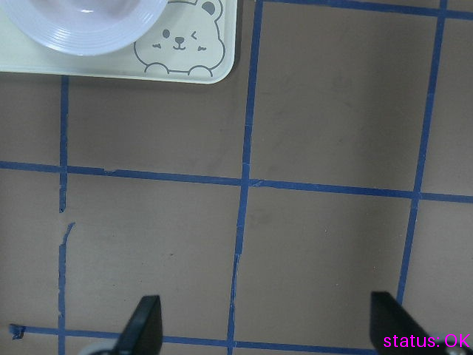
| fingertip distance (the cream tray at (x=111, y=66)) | 388mm |
